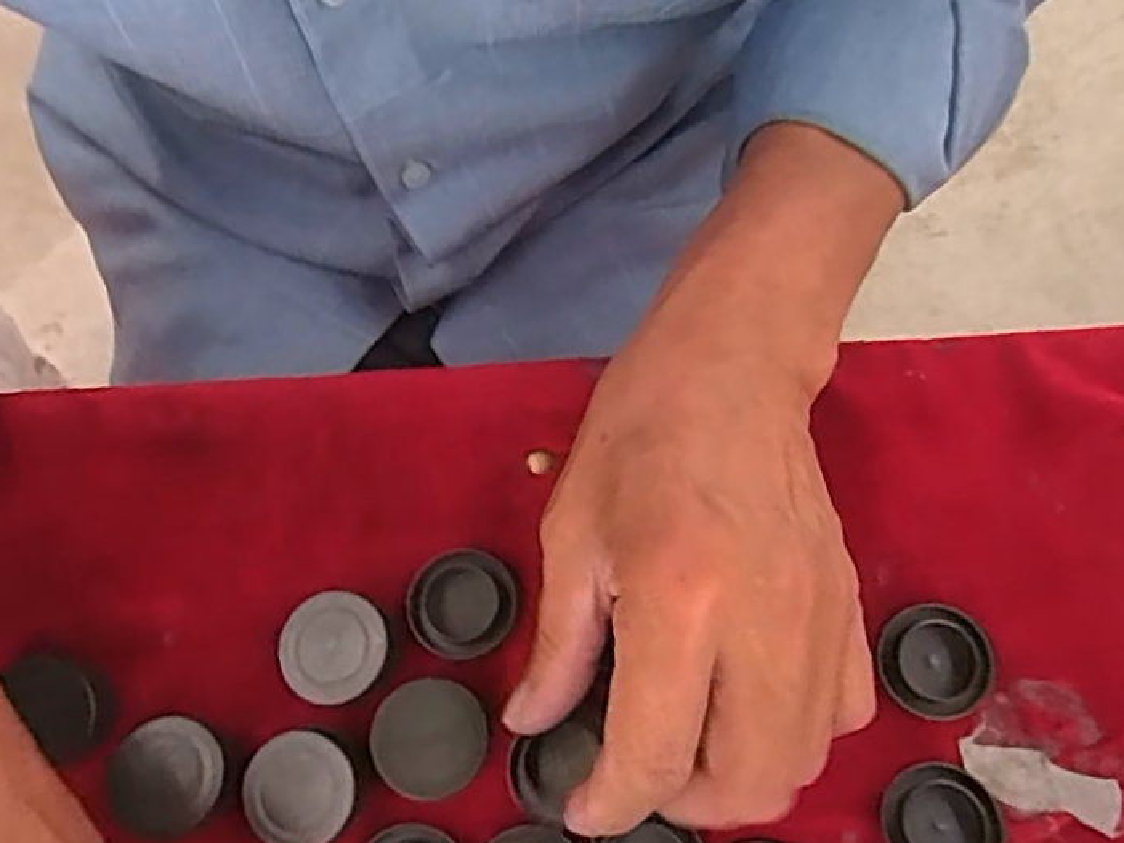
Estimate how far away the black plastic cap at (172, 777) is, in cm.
27.0
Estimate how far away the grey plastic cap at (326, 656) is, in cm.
28.1
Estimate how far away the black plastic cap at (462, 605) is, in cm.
28.8
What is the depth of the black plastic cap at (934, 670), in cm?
28.4
